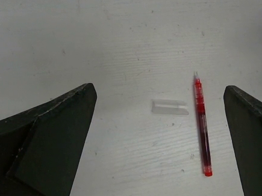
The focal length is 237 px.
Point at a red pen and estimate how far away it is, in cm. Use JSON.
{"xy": [202, 124], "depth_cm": 28.3}
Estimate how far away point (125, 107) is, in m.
0.271
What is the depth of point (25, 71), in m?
0.251
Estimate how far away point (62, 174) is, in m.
0.107
